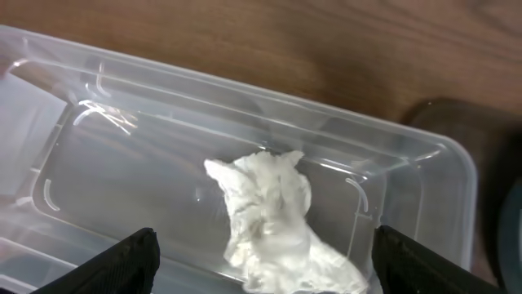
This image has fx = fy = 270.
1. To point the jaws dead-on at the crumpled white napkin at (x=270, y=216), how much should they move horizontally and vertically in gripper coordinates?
0.006 meters right, 0.056 meters down
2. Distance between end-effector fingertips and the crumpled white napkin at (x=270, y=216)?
around 0.097 meters
